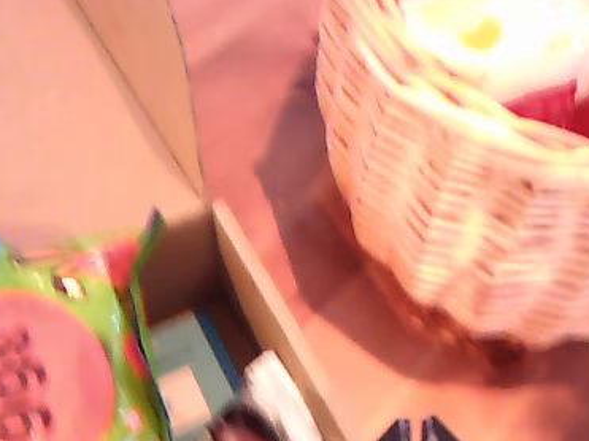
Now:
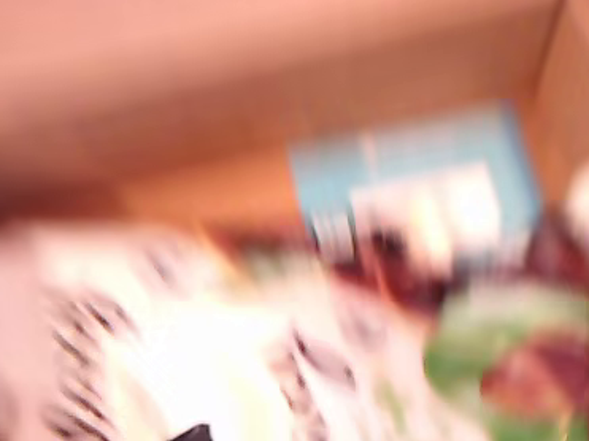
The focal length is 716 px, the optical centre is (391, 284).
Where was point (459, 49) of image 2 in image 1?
hidden
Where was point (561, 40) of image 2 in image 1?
[221, 259]
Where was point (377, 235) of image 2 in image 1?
out of view
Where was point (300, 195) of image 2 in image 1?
hidden
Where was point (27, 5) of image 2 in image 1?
out of view
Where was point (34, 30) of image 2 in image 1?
out of view
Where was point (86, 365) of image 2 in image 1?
out of view
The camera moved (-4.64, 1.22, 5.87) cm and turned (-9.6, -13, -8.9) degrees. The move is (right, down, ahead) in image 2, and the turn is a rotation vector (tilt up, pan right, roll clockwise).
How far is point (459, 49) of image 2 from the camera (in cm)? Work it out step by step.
Same point in image 1: hidden, so can't triangulate
Depth: about 21.0 cm
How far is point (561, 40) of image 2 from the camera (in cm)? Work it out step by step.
Same point in image 1: (221, 259)
Lens distortion: small
Without the rotation = (221, 259) rotated by (9.6, 13, 8.9) degrees = (400, 126)
Disparity in x = 400 - 561 = -161 px
Pixels from centre = 400 - 391 = 9 px
Depth = (focal length * move right - pixels from centre * move ahead) / disparity = (716 * (-4.64) - 9 * 5.87) / (-161) = (-3322.24 - 52.83) / (-161) = -3375.07 / (-161) = 21.0 cm
